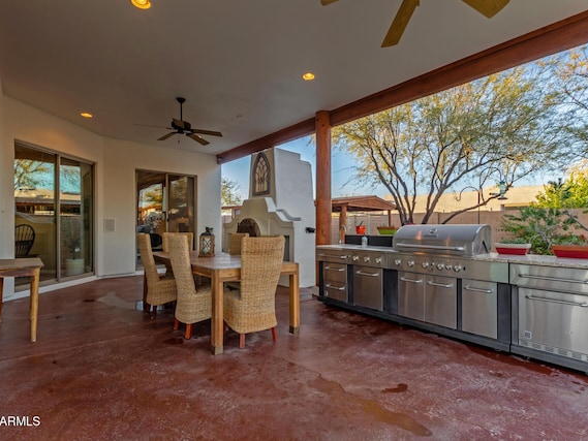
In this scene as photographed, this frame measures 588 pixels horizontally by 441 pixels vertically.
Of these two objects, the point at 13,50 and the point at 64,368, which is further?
the point at 13,50

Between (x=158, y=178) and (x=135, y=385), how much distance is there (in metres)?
6.17

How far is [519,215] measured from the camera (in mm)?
3889

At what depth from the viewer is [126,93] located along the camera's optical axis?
14.7ft

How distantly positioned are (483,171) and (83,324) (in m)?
5.56

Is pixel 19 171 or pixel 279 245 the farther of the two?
pixel 19 171

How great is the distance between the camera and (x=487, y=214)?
4.45 m

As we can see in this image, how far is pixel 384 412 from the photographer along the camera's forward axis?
1927mm

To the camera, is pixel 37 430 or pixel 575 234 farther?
pixel 575 234

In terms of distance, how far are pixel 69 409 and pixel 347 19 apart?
3.59 m

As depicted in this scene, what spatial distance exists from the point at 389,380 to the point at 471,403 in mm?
529

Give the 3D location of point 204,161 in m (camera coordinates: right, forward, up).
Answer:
(-2.29, 8.21, 1.50)

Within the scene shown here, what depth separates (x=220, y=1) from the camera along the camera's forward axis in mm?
2658

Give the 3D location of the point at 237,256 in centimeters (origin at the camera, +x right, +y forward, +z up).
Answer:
(-68, 387, -44)

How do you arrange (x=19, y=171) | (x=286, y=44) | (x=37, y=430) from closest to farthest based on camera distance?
(x=37, y=430) → (x=286, y=44) → (x=19, y=171)

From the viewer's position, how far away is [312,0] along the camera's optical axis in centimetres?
262

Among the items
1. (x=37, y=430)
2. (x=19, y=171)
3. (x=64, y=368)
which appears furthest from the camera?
(x=19, y=171)

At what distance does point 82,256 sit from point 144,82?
4003 millimetres

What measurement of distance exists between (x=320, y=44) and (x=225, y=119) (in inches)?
108

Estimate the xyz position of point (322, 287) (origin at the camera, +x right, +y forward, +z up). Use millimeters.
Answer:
(407, 4507, -945)

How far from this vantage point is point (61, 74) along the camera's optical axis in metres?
3.94

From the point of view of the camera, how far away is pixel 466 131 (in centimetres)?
480

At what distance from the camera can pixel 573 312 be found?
2423 mm
